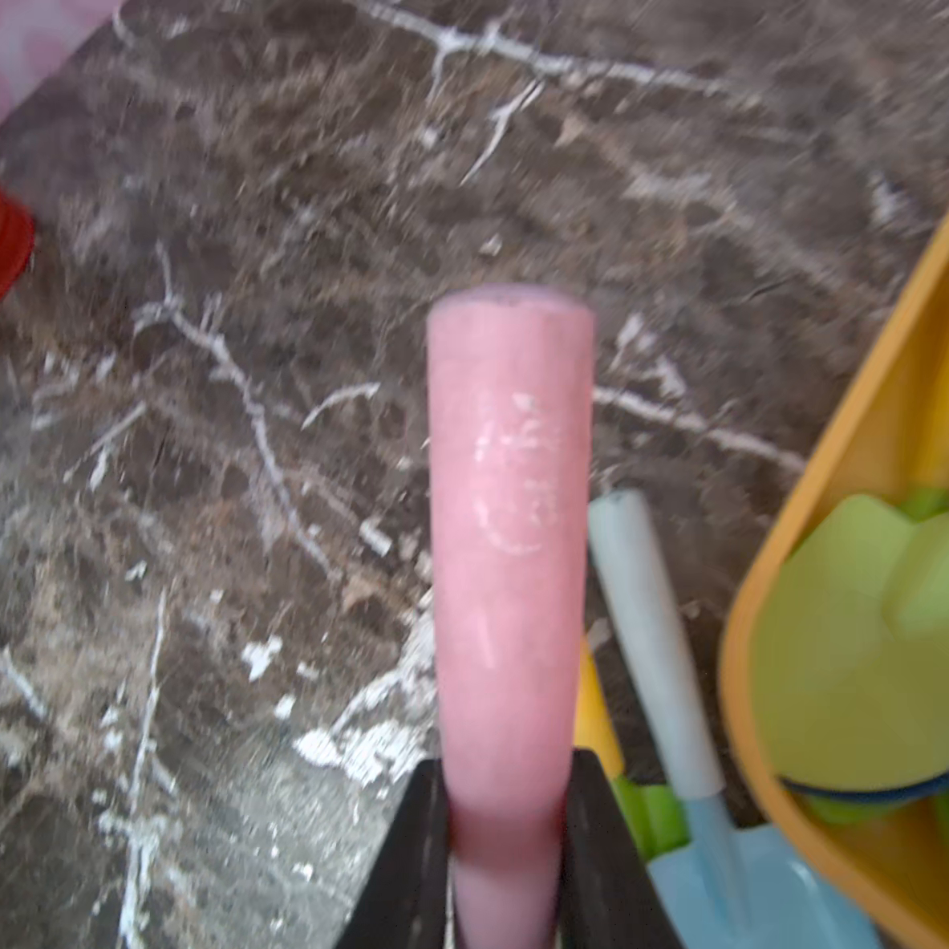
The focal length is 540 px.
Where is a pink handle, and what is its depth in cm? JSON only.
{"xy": [509, 338], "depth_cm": 5.9}
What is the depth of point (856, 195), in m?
0.249
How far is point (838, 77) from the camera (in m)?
0.268
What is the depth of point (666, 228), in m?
0.262
